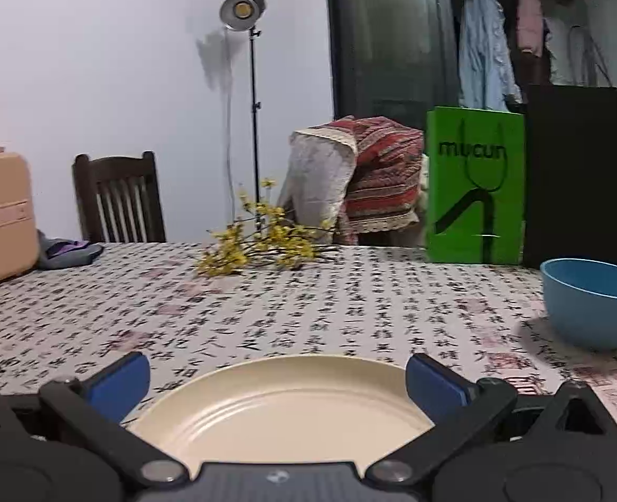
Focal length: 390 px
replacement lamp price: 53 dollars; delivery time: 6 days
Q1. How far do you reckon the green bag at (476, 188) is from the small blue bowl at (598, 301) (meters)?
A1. 0.378 m

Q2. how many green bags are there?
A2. there's one green bag.

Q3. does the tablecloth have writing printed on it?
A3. yes, it's covered in dark printed characters.

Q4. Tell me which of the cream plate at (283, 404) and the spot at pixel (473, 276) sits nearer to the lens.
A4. the cream plate at (283, 404)

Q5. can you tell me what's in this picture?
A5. a gripper is at a cream plate on a table covered with a character-print cloth, with a blue bowl, a green bag, yellow flowers, and a chair and lamp further back.

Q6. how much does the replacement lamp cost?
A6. 53 dollars

